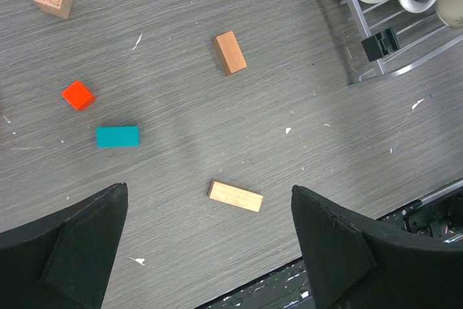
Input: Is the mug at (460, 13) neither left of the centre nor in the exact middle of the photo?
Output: yes
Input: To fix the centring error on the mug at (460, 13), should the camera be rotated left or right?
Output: right
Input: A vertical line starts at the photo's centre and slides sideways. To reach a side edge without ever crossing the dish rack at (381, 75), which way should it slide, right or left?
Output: left
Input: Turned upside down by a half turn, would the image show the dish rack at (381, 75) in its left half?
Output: yes
